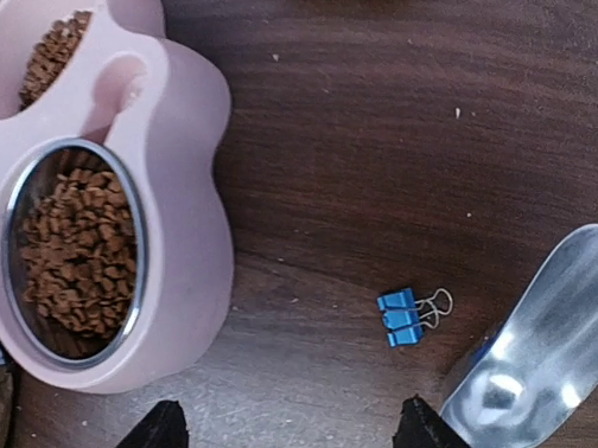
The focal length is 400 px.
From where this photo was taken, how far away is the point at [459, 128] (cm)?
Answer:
19.5
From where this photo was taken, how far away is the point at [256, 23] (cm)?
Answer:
22.3
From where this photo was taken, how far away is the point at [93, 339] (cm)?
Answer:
19.1
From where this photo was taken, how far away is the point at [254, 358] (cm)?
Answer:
20.3
